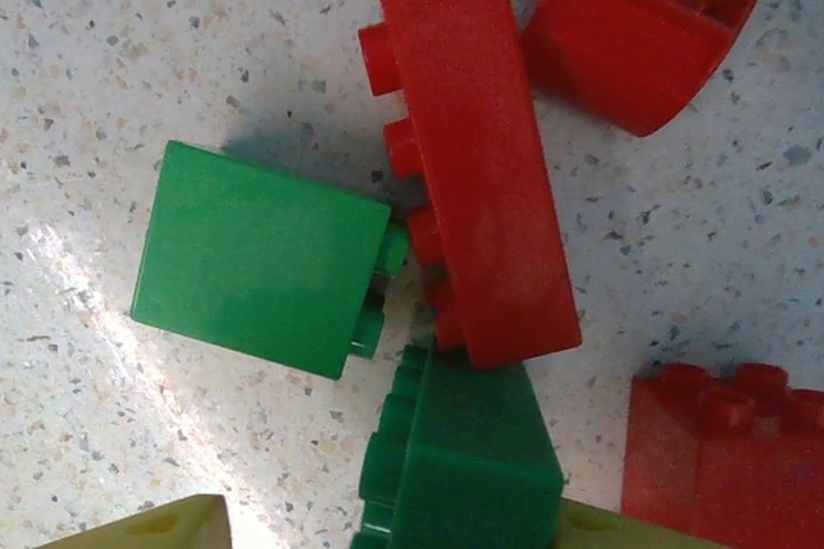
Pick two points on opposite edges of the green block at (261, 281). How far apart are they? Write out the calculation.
True span ≈ 3.1 cm
Edges: (241, 351), (293, 176)
Apparent span = √((293 − 241)² + (351 − 176)²) = 183 px
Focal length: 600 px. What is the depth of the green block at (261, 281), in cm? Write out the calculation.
Distance from the camera = focal length × true span ÷ apparent span = 600 × 3.1 ÷ 183 = 10.2 cm
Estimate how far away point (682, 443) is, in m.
0.111
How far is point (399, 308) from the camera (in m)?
0.133
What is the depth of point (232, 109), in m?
0.125
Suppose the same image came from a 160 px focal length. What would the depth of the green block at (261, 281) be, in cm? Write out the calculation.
Distance from the camera = focal length × true span ÷ apparent span = 160 × 3.1 ÷ 183 = 2.7 cm
